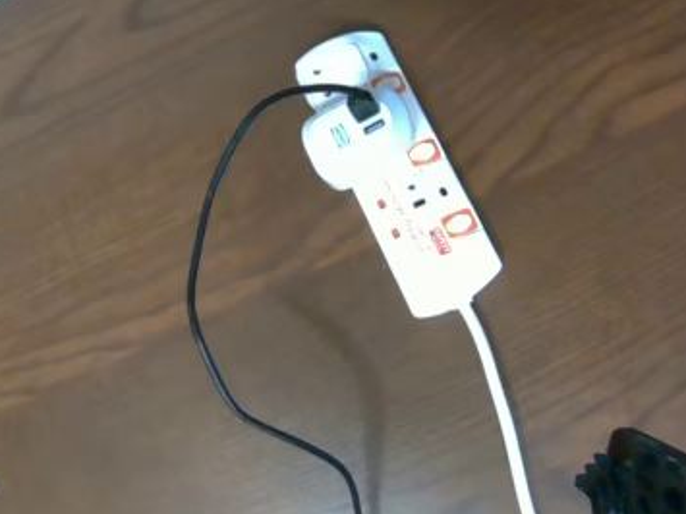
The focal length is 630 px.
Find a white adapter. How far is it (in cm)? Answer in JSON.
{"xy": [375, 151], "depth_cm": 40.0}
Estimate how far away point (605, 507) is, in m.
0.092
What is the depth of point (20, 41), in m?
0.559
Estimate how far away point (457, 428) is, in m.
0.419
